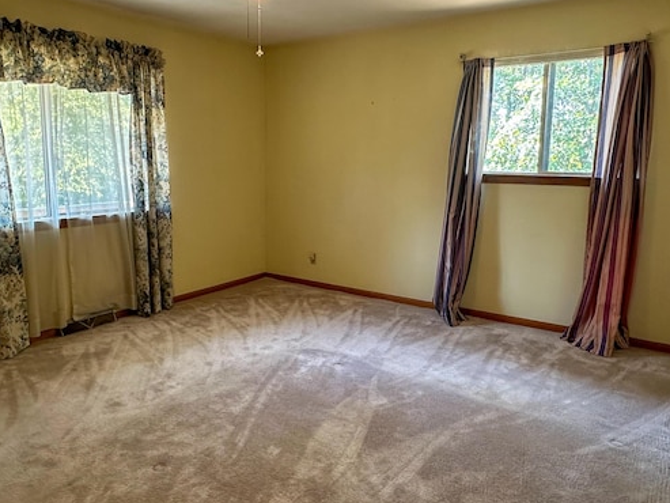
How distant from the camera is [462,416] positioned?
2.72 m

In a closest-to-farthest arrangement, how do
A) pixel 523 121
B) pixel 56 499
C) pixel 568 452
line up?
pixel 56 499, pixel 568 452, pixel 523 121

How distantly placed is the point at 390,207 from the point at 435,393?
2.08m

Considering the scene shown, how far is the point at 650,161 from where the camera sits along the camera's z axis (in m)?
3.54

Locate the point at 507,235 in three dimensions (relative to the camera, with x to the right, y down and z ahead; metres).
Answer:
(1.38, -0.13, 4.11)

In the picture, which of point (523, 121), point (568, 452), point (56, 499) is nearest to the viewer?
point (56, 499)

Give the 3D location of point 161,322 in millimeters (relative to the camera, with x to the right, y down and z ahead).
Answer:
(-1426, 581, 4026)

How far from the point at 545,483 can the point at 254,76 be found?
173 inches

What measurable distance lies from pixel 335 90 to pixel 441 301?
2.22 metres

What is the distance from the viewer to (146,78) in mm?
3927

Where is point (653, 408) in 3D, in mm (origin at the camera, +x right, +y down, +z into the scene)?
(1719, 846, 2879)

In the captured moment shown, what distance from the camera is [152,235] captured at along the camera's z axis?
4145 mm

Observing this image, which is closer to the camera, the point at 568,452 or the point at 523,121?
the point at 568,452

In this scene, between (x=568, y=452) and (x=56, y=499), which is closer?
(x=56, y=499)

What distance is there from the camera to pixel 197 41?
14.6 ft

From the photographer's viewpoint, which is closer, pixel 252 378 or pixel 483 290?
pixel 252 378

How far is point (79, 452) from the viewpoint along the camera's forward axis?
2270mm

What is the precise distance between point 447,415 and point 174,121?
3.29 meters

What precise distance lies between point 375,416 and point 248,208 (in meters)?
3.14

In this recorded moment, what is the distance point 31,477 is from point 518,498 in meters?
2.02

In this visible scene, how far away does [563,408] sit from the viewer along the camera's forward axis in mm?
2855

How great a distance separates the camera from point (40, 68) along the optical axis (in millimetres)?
3238

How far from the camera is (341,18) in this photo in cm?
402
